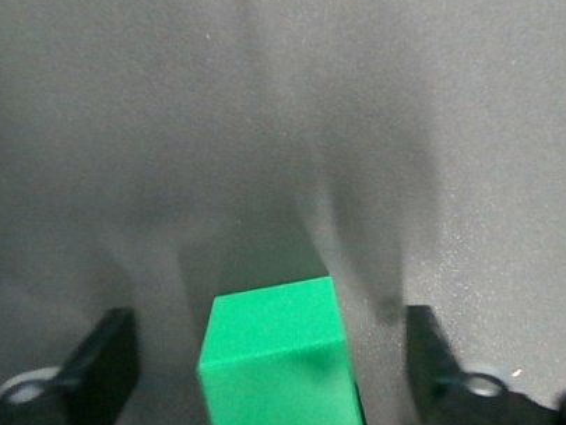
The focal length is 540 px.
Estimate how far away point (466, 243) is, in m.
0.165
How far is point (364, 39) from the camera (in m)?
0.153
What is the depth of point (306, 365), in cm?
12.5
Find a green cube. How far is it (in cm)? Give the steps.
Location: (278, 385)
Opposite edges: (205, 397), (350, 369)
Size in the image = sqrt((350 - 205)^2 + (397 - 369)^2) = 148 px
Actual size ≈ 3.4 cm
Distance from the camera = focal length * actual size / size in the image = 540 * 3.4 / 148 = 12.4 cm
